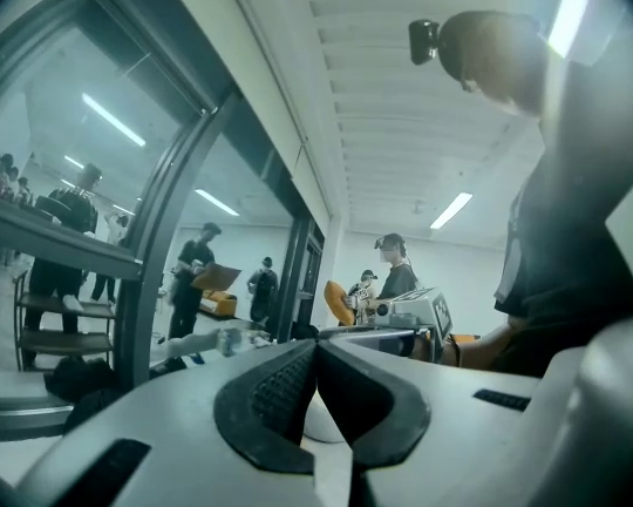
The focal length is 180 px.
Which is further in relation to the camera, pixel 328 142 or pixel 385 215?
pixel 385 215

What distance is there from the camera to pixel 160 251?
0.545 meters

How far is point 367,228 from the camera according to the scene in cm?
406.1

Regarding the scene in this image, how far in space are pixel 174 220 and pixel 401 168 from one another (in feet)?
8.440

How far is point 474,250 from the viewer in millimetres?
3478

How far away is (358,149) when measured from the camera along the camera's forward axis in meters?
2.062

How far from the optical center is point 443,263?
355.5 centimetres

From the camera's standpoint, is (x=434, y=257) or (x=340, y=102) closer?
(x=340, y=102)

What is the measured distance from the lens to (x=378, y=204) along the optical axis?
10.405 ft

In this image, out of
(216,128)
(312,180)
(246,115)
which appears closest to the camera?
(216,128)

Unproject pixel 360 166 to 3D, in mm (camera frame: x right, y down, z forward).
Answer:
(627, -1244, 2341)

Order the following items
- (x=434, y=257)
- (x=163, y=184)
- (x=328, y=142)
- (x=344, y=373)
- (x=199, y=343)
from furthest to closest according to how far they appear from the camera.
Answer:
(x=434, y=257)
(x=328, y=142)
(x=199, y=343)
(x=163, y=184)
(x=344, y=373)

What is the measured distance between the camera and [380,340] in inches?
6.06

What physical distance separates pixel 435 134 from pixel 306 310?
9.974 ft

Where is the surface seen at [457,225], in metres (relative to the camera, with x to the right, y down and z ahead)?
(2.832, -0.567, 3.006)

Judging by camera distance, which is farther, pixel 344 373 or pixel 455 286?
pixel 455 286

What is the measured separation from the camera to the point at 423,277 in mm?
3560

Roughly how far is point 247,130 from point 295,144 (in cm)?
59.6

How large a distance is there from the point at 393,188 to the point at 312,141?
1598mm

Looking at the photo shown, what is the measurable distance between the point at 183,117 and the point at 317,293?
281.1 cm

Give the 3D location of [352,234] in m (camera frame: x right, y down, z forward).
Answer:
(0.857, -0.466, 4.177)

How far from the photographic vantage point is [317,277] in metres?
3.065

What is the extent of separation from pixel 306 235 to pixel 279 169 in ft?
3.455
